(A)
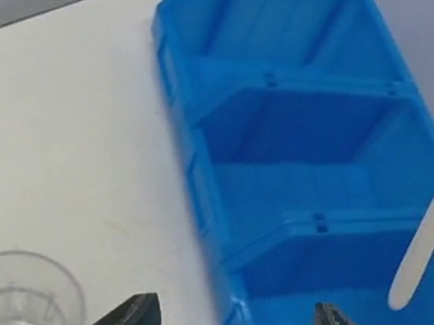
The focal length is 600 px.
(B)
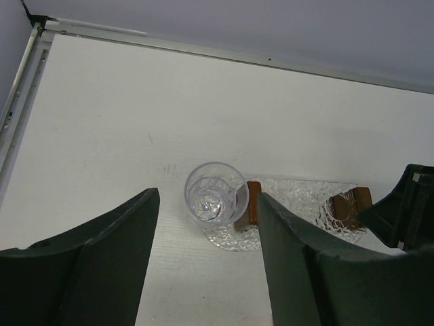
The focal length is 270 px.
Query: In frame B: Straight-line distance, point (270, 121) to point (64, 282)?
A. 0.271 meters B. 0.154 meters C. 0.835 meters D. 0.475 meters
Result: D
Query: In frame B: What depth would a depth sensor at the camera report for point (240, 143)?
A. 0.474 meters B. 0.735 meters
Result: A
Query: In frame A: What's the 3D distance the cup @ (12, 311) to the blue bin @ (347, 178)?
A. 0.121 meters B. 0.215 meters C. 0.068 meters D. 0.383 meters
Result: D
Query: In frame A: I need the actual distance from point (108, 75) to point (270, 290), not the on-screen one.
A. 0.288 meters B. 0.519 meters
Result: A
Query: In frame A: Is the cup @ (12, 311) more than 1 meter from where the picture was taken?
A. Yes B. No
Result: B
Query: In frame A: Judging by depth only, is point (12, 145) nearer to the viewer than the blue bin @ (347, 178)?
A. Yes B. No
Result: A
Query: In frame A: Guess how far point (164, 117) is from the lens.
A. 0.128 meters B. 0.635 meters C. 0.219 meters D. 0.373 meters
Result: B
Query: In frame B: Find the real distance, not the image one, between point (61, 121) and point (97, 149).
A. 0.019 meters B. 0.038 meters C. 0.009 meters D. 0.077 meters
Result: D
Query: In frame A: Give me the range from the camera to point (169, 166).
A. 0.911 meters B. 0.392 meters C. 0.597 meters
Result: C
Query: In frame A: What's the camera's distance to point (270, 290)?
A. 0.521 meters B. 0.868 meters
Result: A
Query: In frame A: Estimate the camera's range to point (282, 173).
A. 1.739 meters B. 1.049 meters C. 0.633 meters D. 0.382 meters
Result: C
